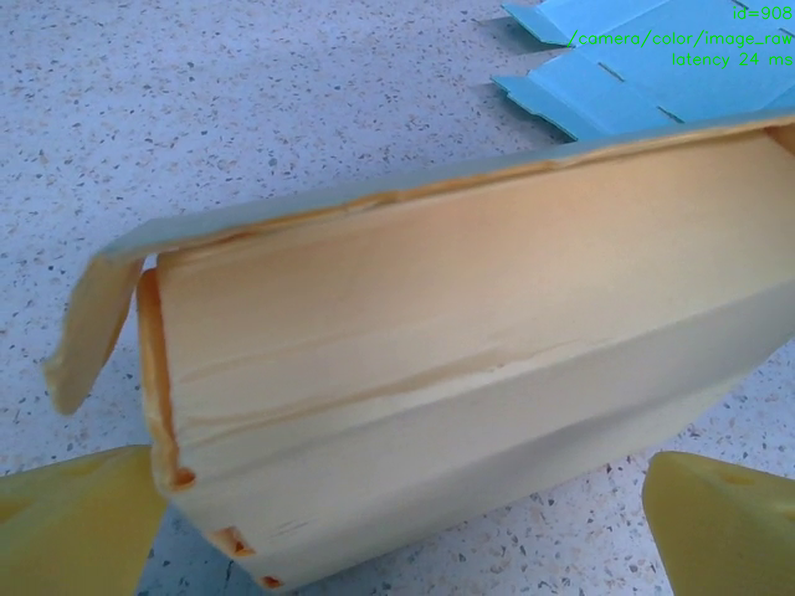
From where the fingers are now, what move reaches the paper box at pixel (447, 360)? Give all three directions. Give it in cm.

right: 0.6 centimeters / up: 3.1 centimeters / back: 0.7 centimeters

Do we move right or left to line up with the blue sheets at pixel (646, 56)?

right

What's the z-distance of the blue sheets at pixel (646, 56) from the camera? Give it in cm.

29.8 centimeters

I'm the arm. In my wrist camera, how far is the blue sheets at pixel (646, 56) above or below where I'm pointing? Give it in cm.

up: 7.1 centimeters

